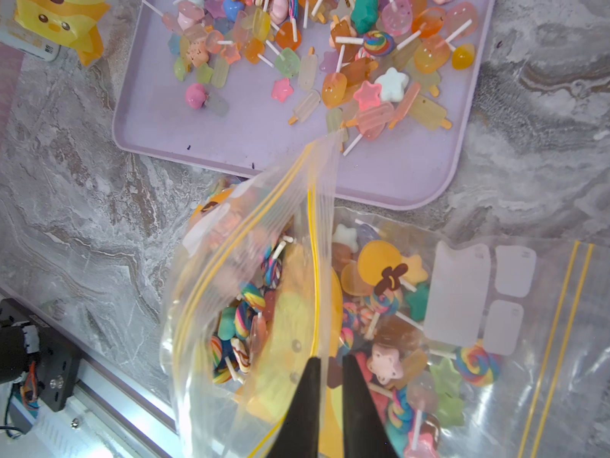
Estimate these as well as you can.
(1) Can you measure the point at (350, 107) to the point at (362, 394) in centimeters?
Solution: About 18.8 cm apart.
(2) Of the point at (362, 394) and the point at (350, 107), which sits deeper in the scene?
Solution: Looks like the point at (350, 107).
(3) the depth at the point at (514, 393) in centimeters?
Solution: The depth is 14.7 cm.
(4) What's the distance to the point at (522, 421) from the camera position in centimeters?
Solution: Maybe 14.5 cm.
(5) Please tell me the depth of the point at (342, 329) as seen from the camera. (Unit: centimeters)
Solution: Looks like 17.5 cm.
